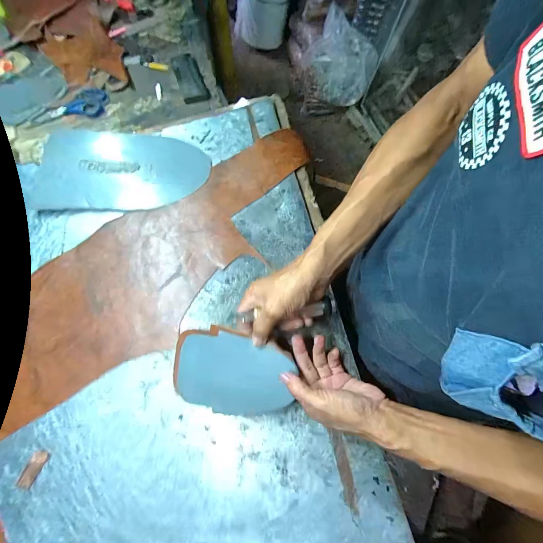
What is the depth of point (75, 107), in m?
0.66
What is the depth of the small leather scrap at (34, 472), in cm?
40.6
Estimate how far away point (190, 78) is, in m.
0.66
